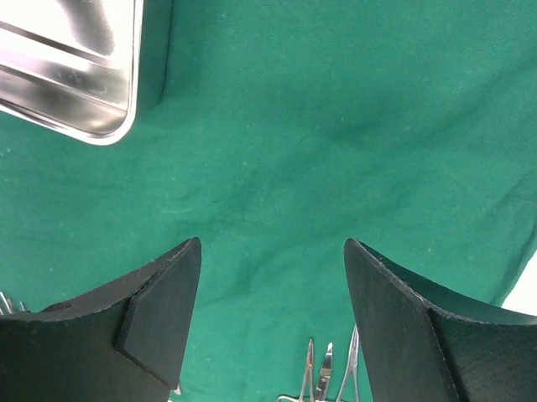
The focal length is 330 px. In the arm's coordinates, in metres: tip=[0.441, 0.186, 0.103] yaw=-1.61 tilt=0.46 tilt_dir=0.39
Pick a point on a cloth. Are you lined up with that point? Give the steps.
Cloth: at (314, 125)
Spot straight below the gripper: (298, 178)
Offset right in the picture ~ 0.009 m
Offset up in the picture ~ 0.036 m
Picture right, in the arm's axes = (cos(yaw), sin(yaw)) = (cos(-1.61), sin(-1.61)) = (-0.039, -0.999)
Picture up, in the arm's axes = (-sin(yaw), cos(yaw)) = (0.999, -0.039)
Move = offset right * picture right + offset up * picture up = 0.009 * (-0.039, -0.999) + 0.036 * (0.999, -0.039) = (0.036, -0.010) m
New position = tip + move = (0.441, 0.186) + (0.036, -0.010) = (0.477, 0.176) m
Length of the move = sqrt(0.036**2 + (-0.010)**2) = 0.037 m
Lined up (within 0.02 m)? 0.037 >= 0.02, so no
